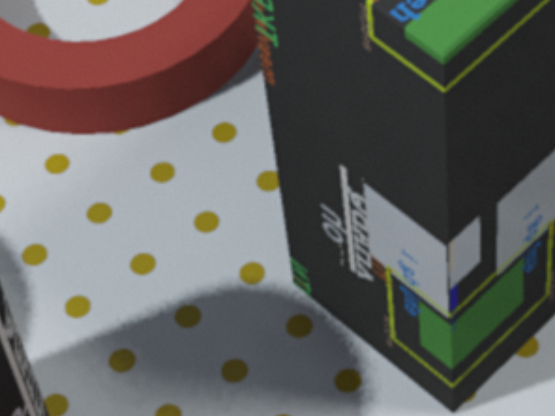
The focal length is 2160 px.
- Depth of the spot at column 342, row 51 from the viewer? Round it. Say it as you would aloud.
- fifty centimetres
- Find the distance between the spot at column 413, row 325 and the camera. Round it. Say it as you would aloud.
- fifty-eight centimetres
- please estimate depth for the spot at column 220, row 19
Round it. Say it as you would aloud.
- sixty-five centimetres
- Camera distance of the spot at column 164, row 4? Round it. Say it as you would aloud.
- sixty-nine centimetres
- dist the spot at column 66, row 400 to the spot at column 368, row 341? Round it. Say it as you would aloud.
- nine centimetres
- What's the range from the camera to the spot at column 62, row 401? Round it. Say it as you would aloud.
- sixty-one centimetres
